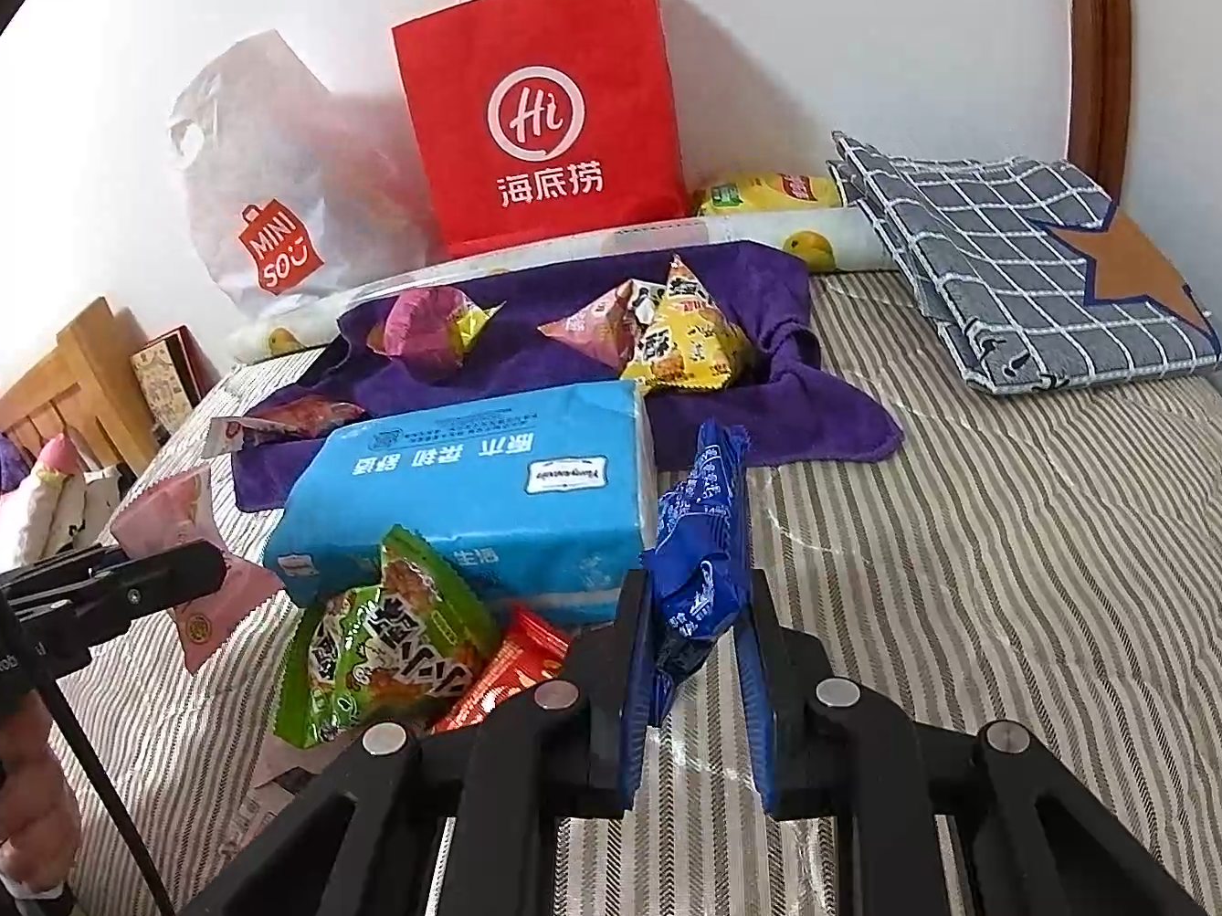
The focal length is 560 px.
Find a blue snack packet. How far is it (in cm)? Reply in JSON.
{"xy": [702, 531], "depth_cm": 10.7}
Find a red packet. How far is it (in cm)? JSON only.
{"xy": [506, 673], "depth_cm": 15.9}
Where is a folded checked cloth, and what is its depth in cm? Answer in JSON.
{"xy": [1022, 267], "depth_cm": 34.5}
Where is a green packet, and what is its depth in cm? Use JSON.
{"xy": [383, 641], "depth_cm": 14.1}
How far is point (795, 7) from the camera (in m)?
0.417
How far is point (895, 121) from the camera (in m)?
0.491
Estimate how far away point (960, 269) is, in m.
0.312
